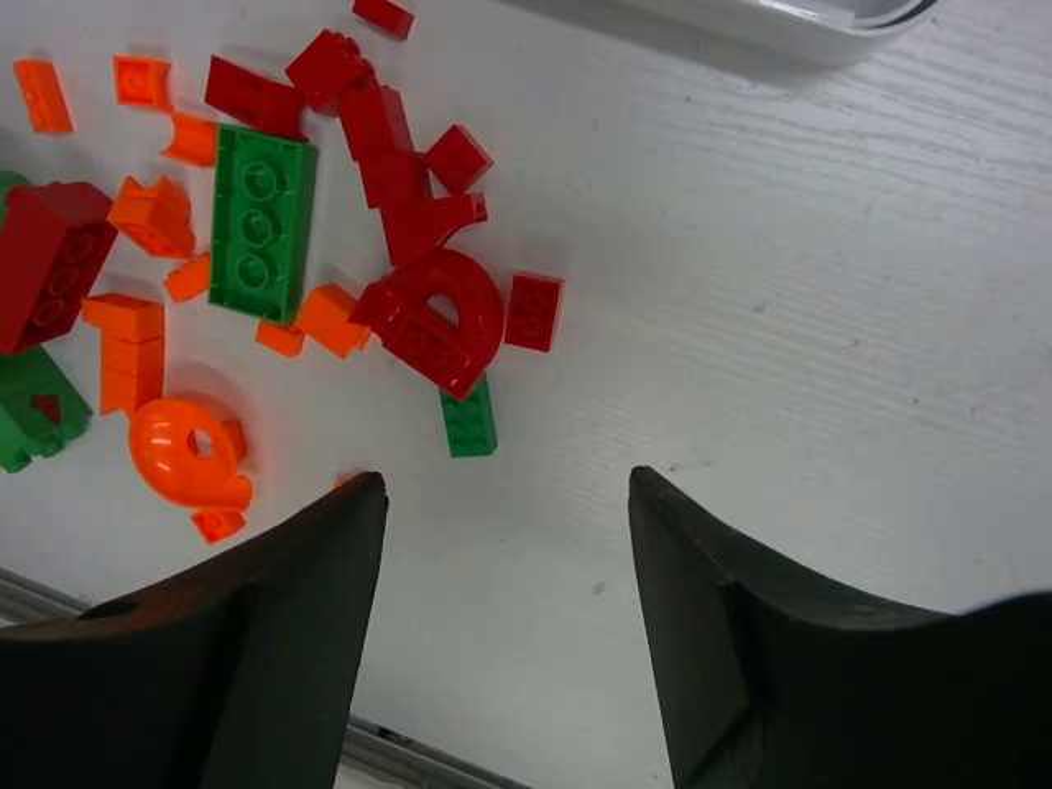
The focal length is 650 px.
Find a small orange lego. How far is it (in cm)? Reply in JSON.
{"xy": [140, 78], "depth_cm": 22.2}
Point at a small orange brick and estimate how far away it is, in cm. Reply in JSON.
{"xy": [280, 337], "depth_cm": 24.4}
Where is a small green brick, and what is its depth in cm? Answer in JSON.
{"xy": [469, 419], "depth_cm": 23.7}
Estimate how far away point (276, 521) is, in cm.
28.1
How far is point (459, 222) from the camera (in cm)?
21.0
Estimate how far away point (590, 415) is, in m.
0.24
